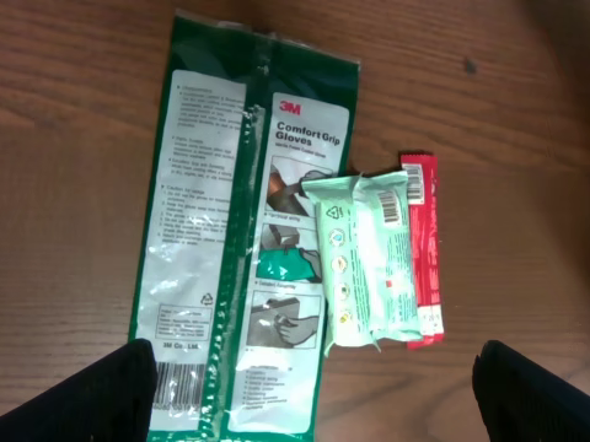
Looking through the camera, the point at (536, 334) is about 352mm away.
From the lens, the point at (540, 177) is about 352mm away.
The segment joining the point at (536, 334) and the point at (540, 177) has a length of 144mm.
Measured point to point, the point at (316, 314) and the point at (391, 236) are 79mm apart.
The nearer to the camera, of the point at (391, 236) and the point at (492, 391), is the point at (492, 391).
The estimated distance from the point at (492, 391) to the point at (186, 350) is 222mm.
